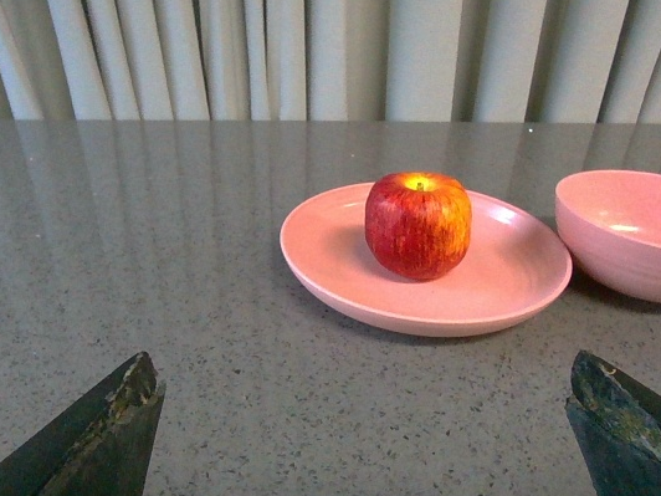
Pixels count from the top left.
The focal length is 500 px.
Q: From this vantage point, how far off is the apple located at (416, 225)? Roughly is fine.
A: Depth: 30cm.
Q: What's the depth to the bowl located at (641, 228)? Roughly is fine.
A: Approximately 40cm.
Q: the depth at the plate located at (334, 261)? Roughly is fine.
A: Roughly 35cm.
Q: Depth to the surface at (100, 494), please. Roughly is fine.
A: I'd estimate 7cm.
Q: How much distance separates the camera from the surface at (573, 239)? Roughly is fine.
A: Depth: 33cm.
